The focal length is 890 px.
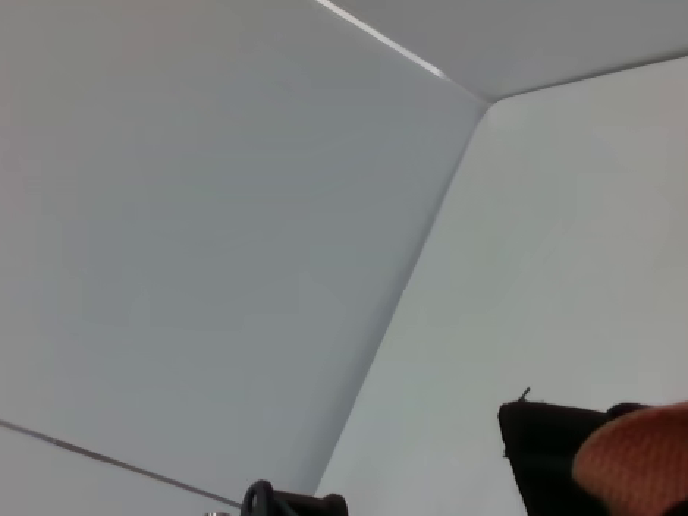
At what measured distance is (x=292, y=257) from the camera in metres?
0.726

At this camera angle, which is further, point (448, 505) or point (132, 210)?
point (132, 210)

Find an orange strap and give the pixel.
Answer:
[676,472]

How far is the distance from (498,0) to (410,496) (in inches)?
13.45

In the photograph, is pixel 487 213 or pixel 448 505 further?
pixel 487 213

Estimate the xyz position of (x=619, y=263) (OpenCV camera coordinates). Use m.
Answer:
(0.161, 0.003, 0.528)

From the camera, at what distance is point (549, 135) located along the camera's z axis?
65.7 cm

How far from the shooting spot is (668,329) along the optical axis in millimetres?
473

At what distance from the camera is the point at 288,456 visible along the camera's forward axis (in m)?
0.738

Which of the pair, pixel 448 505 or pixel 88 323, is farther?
pixel 88 323

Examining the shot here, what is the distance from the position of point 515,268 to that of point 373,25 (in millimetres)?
237

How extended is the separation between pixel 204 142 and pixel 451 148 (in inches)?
8.39

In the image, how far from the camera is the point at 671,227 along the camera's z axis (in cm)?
50.4

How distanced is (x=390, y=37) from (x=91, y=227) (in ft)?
0.922

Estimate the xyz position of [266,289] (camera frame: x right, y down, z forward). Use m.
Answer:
(-0.063, 0.026, 0.720)

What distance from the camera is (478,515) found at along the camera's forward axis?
54.5 cm

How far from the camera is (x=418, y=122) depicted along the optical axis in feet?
2.473

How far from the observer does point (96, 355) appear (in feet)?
2.208
